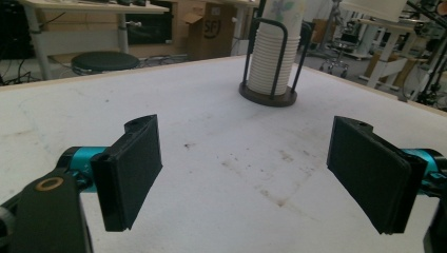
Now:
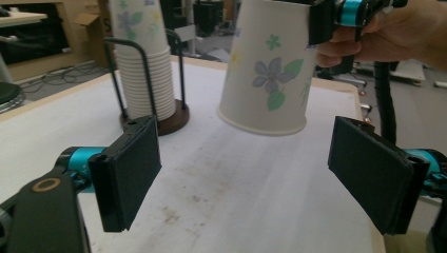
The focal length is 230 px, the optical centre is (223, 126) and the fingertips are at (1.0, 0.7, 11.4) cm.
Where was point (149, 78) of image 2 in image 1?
[282, 56]
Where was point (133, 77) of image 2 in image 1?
[268, 53]
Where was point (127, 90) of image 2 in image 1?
[257, 63]
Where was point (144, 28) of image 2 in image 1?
[291, 15]
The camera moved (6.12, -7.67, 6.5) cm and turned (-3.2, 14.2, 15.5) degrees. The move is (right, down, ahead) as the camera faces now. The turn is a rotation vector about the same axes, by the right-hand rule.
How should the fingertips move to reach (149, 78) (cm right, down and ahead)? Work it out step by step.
Match in image 1: (282, 56)
Lens distortion: small
With the camera's turn undone = (282, 56) rotated by (3.2, -14.2, -15.5) degrees = (203, 38)
Shift in x = 203 - 149 = 54 px
Pixels from centre = 203 - 223 = -20 px
Depth = (focal length * move right - pixels from centre * move ahead) / shift = (230 * 6.12 - (-20) * 6.5) / 54 = (1407.6 - (-130)) / 54 = 1537.6 / 54 = 28.5 cm
Right of the camera = (x - centre x) * depth / focal length = (149 - 223) * 28.5 / 230 = -9.2 cm
Down from the camera = (y - centre y) * depth / focal length = (78 - 126) * 28.5 / 230 = -5.9 cm
Offset = (right, down, depth) - fingertips = (-9.2, -5.9, 28.5) - (1.0, 0.7, 11.4) = (-10.2, -6.6, 17.1) cm
Between the fingers? no
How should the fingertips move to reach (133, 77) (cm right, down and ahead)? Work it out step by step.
Match in image 1: (268, 53)
Lens distortion: small
With the camera's turn undone = (268, 53) rotated by (3.2, -14.2, -15.5) degrees = (188, 37)
Shift in x = 188 - 133 = 55 px
Pixels from centre = 188 - 223 = -35 px
Depth = (focal length * move right - pixels from centre * move ahead) / shift = (230 * 6.12 - (-35) * 6.5) / 55 = (1407.6 - (-227.5)) / 55 = 1635.1 / 55 = 29.7 cm
Right of the camera = (x - centre x) * depth / focal length = (133 - 223) * 29.7 / 230 = -11.6 cm
Down from the camera = (y - centre y) * depth / focal length = (77 - 126) * 29.7 / 230 = -6.3 cm
Offset = (right, down, depth) - fingertips = (-11.6, -6.3, 29.7) - (1.0, 0.7, 11.4) = (-12.6, -7.0, 18.3) cm
Between the fingers? no
